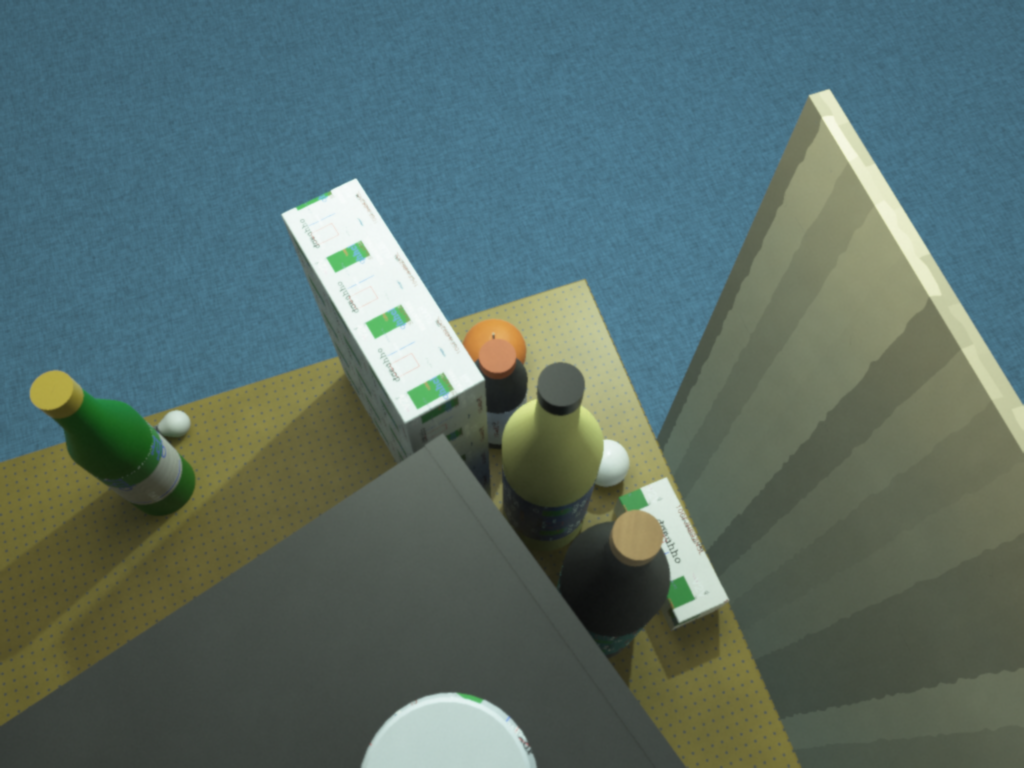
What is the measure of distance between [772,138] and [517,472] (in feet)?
4.875

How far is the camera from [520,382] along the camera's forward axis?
0.777 meters

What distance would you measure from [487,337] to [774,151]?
1.275m

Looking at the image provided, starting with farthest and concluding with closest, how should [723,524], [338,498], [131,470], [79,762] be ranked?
1. [723,524]
2. [338,498]
3. [131,470]
4. [79,762]

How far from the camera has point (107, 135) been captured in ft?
6.322

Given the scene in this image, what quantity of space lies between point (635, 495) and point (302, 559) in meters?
0.352

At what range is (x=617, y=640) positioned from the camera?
2.261ft

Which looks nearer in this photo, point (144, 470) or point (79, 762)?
point (79, 762)

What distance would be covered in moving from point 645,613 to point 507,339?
322 millimetres

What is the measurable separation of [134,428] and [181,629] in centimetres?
24.4

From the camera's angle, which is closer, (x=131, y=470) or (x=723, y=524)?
(x=131, y=470)

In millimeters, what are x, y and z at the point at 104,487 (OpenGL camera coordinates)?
(-380, -97, -866)

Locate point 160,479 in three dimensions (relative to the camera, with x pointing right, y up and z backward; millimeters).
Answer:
(-301, -82, -794)

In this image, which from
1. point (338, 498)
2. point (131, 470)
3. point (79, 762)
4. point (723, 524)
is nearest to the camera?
point (79, 762)

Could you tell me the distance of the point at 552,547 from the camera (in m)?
0.834

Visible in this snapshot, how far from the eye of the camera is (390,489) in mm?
575

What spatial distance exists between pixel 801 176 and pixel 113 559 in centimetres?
72.4

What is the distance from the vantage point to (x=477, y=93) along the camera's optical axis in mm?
1974

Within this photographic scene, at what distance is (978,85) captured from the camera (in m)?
1.990

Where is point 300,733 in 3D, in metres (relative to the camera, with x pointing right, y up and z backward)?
(-0.118, -0.196, -0.519)

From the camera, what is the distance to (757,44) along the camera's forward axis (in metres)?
2.031

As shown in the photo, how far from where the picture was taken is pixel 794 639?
1.281 metres

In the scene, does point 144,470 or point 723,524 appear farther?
point 723,524
